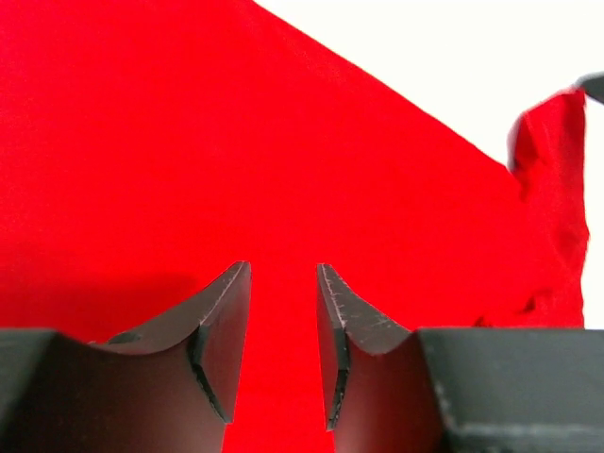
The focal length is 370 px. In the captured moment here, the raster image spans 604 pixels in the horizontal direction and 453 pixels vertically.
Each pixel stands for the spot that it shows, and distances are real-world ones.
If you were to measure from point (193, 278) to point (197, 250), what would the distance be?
1.6cm

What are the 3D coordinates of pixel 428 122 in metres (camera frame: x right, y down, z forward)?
(0.105, -0.084, 0.287)

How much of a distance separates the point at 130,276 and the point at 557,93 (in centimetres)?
44.3

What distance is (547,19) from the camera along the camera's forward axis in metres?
0.356

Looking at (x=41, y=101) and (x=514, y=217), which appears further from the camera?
(x=514, y=217)

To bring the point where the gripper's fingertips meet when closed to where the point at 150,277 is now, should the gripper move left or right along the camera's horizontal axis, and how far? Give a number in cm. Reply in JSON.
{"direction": "left", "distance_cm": 7.0}

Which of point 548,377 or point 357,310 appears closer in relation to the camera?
point 548,377

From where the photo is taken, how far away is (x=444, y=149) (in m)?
0.302

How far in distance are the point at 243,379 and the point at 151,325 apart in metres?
0.165

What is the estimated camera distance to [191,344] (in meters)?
0.079

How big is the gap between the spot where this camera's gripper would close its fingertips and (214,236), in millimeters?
72

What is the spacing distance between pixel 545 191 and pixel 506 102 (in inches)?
4.73

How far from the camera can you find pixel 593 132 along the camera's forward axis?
17.38 inches

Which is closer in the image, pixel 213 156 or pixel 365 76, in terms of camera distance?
pixel 213 156

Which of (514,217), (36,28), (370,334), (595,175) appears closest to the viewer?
(370,334)

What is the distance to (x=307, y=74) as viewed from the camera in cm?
22.5

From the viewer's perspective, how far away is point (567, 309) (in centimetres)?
47.2

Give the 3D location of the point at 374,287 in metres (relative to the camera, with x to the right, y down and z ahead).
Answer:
(0.060, 0.044, 0.282)

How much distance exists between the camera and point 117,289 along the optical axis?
0.609ft

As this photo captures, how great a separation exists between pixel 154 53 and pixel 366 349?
0.579ft

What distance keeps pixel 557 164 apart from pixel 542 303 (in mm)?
159

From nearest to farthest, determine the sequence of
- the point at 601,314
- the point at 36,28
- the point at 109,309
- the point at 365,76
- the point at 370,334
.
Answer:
1. the point at 370,334
2. the point at 36,28
3. the point at 109,309
4. the point at 365,76
5. the point at 601,314

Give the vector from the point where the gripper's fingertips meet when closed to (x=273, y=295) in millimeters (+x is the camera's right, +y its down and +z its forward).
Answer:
(-8, 25, 85)

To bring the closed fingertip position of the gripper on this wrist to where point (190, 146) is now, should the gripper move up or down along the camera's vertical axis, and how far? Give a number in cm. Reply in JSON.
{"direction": "up", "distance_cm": 6.0}

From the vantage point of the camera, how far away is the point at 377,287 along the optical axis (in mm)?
284

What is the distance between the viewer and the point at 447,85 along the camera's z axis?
0.294 metres

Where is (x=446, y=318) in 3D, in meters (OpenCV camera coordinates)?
(0.139, 0.081, 0.338)
